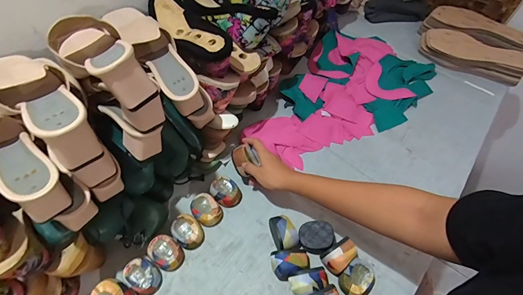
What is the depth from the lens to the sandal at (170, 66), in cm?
53.0
